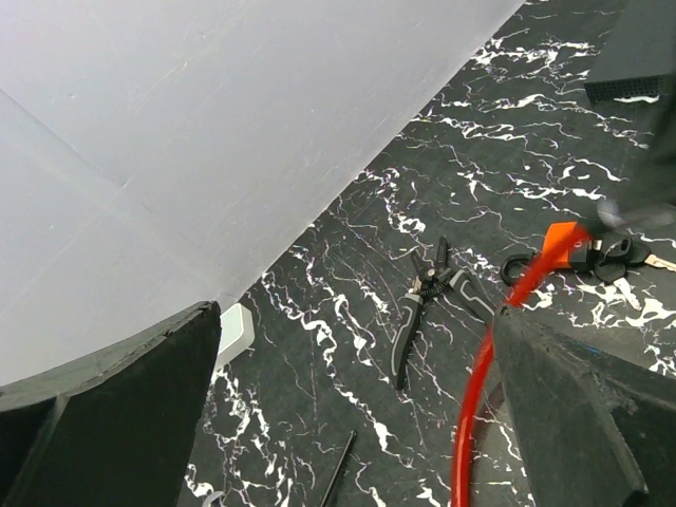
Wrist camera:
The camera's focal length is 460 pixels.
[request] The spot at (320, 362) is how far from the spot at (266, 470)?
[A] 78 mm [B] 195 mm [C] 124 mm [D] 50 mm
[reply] [C] 124 mm
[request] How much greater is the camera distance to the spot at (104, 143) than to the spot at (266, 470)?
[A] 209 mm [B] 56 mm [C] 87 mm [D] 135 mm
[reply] [C] 87 mm
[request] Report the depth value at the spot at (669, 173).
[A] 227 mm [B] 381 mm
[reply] [A] 227 mm
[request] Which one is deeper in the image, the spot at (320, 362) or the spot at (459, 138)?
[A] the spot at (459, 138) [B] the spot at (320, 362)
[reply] [A] the spot at (459, 138)
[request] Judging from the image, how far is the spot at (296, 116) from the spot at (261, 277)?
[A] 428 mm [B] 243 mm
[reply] [B] 243 mm
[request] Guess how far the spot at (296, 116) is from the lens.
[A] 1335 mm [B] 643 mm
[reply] [B] 643 mm
